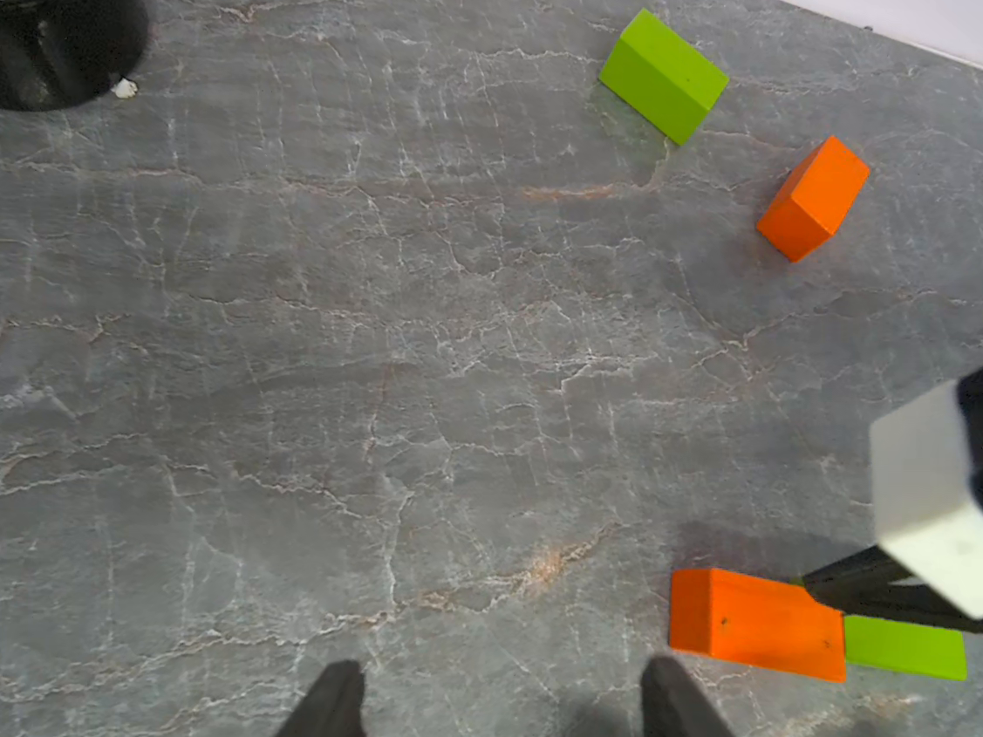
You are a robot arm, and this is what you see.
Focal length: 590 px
Tell me the sideways offset of the orange brick seen at (806,212) relative to the end effector. I need it in centimeters.

right by 16.3

on the wrist cam picture how far up or down is the orange brick seen at (806,212) from where the fingers aim
I need it in centimeters.

up by 1.5

remaining TCP advance to the orange brick seen at (806,212)? I need it in centimeters. Leave out the unit.

24.1

